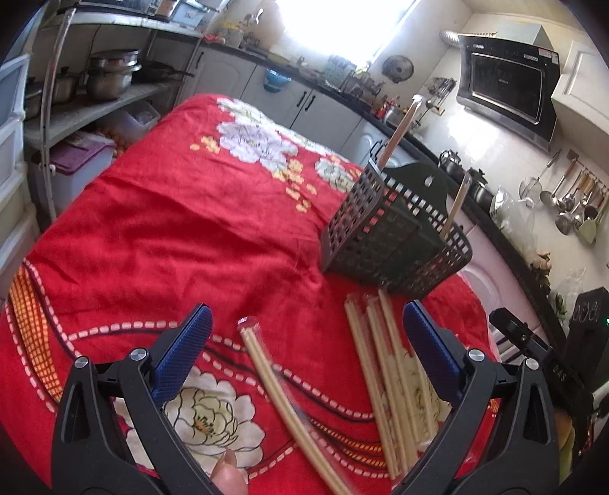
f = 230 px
Prompt: I'd like the distance from the camera to the spot at x=224, y=287. Report lengths in cm. Reply in plain English.
Response: The depth is 18.1 cm.

Prompt: I'd like the distance from the camera to the spot at x=368, y=107. Report lengths in cm. Reply in plain English.
Response: The depth is 170.2 cm.

Prompt: I'd like the distance from the camera to the spot at x=411, y=149. Report lengths in cm. Reply in plain English.
Response: The depth is 94.5 cm.

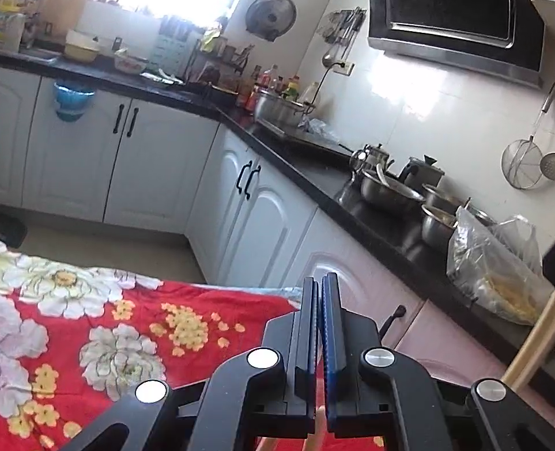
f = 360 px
Prompt: I'd like the distance from the camera to the spot at x=122, y=377. Report lengths in cm. Reply in plain English.
Response: The depth is 35.1 cm.

Prompt: I'd like the distance from the camera to the spot at x=106, y=205. Report lengths in cm. Reply in plain English.
Response: The depth is 147.2 cm.

Prompt: I'd like the distance from the camera to the spot at x=213, y=156. Report lengths in cm. Reply in plain English.
Response: The depth is 151.6 cm.

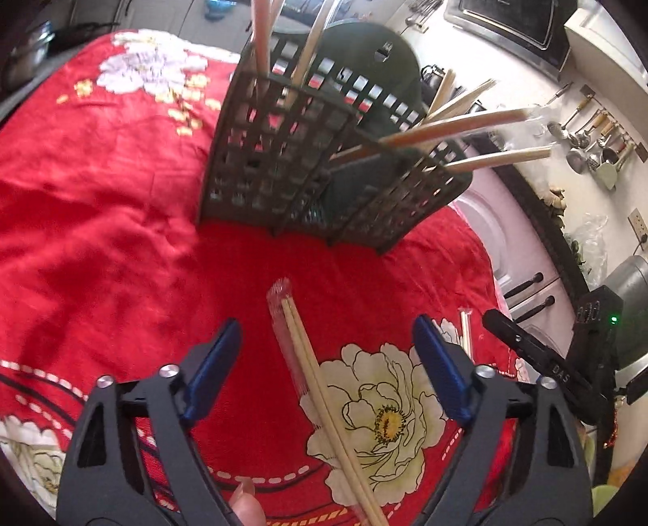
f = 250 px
Prompt: I'd like the distance from the camera to the spot at x=246, y=258. Report lengths in cm. Reply in plain English.
Response: The depth is 15.2 cm.

Prompt: I'd like the distance from the camera to the spot at x=244, y=429. Report lengths in cm. Reply in plain English.
Response: The depth is 9.7 cm.

Prompt: I'd like the distance from the camera to the spot at x=173, y=357. Report lengths in cm. Reply in plain English.
Response: The depth is 9.9 cm.

